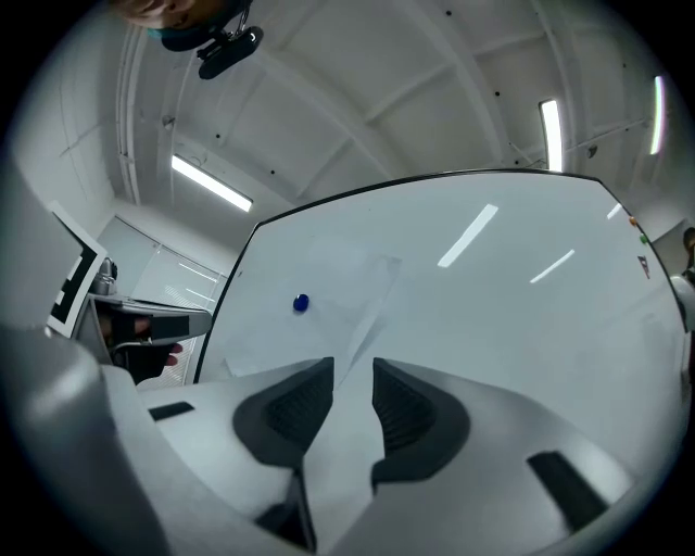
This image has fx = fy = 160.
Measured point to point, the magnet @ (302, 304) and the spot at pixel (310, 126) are 263 cm apart.
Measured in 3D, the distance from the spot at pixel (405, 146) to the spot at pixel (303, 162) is 155 cm.
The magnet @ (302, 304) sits 26 cm from the camera.
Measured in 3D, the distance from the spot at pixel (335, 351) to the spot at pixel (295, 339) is 7 cm.
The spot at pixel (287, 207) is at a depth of 273 cm.
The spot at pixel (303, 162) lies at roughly 221 cm from the camera.
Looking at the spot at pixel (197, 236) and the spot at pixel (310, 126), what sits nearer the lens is the spot at pixel (310, 126).
